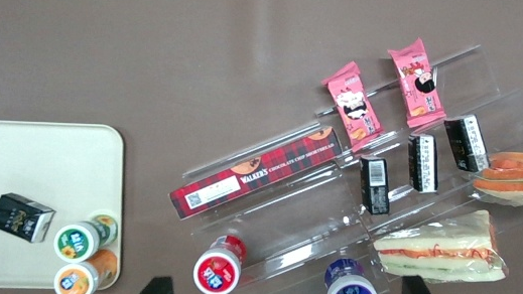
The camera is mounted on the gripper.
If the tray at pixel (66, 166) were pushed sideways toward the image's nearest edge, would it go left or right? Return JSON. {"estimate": "left"}
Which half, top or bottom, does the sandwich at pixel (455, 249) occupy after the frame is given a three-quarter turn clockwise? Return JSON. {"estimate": "top"}
